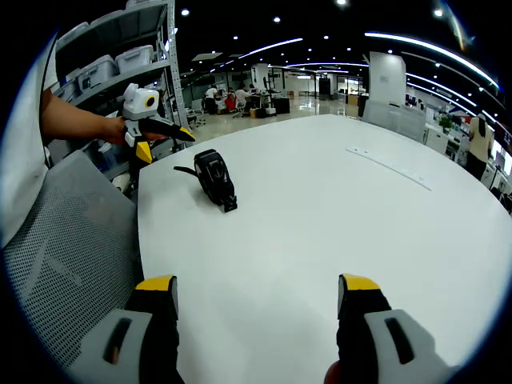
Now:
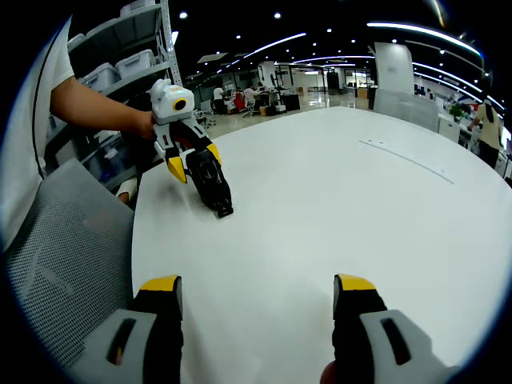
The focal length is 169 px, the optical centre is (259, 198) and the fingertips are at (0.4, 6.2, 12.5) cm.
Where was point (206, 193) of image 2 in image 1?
[212, 190]
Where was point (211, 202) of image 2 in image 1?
[217, 198]
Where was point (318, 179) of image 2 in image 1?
[310, 183]
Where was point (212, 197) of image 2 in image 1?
[217, 193]
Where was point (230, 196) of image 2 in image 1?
[234, 193]
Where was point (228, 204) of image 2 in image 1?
[233, 200]
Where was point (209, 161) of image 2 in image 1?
[217, 161]
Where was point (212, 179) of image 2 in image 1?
[220, 178]
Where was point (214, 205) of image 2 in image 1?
[221, 201]
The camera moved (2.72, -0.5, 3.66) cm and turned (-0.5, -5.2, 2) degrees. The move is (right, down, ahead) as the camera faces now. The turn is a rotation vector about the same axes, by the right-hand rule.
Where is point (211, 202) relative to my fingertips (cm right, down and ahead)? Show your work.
In image 1: (217, 198)
Lens distortion: small
With the camera's turn undone = (217, 198) rotated by (0.5, 5.2, -2) degrees = (233, 198)
Shift in x = 233 - 211 = 22 px
Pixels from centre = 233 - 259 = -26 px
Depth = (focal length * move right - pixels from centre * move ahead) / shift = (169 * 2.72 - (-26) * 3.66) / 22 = (459.68 - (-95.16)) / 22 = 554.84 / 22 = 25.2 cm
Right of the camera ~ -7.3 cm
Down from the camera ~ 0.7 cm
From the fingertips = (right, down, depth) - fingertips = (-7.3, 0.7, 25.2) - (0.4, 6.2, 12.5) = (-7.7, -5.5, 12.7) cm
Between the fingers? no
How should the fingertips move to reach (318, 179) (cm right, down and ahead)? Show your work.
In image 1: (310, 183)
Lens distortion: small
With the camera's turn undone = (310, 183) rotated by (0.5, 5.2, -2) degrees = (327, 179)
Shift in x = 327 - 318 = 9 px, too small to triangulate
Estimated depth ~ 27.0 cm
Right of the camera ~ 9.9 cm
Down from the camera ~ -3.1 cm
From the fingertips = (right, down, depth) - fingertips = (9.9, -3.1, 27.0) - (0.4, 6.2, 12.5) = (9.5, -9.3, 14.5) cm
Between the fingers? no
